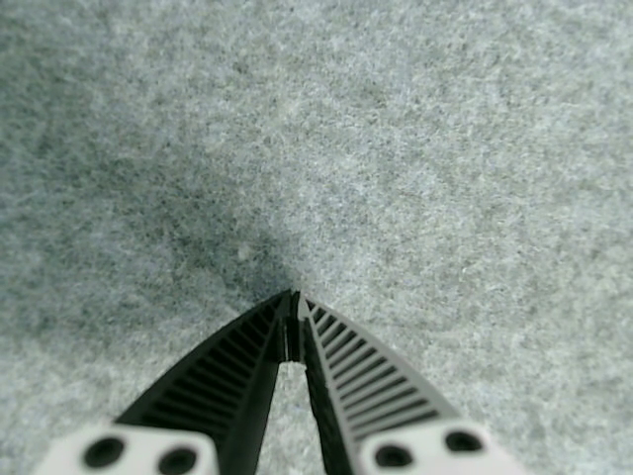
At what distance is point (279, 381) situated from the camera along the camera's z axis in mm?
126

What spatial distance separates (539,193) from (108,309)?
0.392 feet

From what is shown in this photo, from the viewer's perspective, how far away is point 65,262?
115 millimetres

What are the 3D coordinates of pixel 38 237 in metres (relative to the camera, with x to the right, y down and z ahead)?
(-0.069, 0.001, 0.114)

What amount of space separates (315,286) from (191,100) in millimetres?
57

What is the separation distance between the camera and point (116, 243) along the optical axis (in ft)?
0.378

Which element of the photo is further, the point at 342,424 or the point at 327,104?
the point at 327,104

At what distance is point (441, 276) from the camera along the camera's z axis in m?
0.123

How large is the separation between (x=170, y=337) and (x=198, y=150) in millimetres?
49

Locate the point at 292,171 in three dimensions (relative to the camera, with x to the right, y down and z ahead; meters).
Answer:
(-0.004, -0.016, 0.117)

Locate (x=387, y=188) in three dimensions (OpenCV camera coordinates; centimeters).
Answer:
(2.1, -1.2, 12.0)

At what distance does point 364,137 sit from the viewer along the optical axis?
118mm

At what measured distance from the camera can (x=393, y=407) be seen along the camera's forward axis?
3.22 inches

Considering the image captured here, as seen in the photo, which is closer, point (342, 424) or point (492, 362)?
point (342, 424)

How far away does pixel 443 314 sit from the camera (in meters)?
0.124

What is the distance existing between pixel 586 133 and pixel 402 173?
0.173 ft

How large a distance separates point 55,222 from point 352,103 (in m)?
0.081

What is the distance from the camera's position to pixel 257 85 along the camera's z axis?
114mm

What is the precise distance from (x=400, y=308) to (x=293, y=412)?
4.2cm

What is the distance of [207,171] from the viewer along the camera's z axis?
115 millimetres
